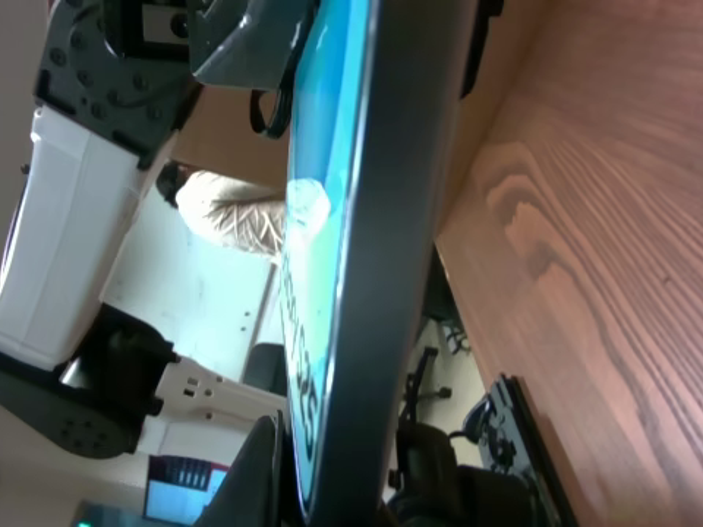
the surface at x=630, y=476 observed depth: 37.4 cm
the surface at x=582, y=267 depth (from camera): 48.8 cm
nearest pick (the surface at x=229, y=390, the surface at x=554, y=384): The surface at x=229, y=390
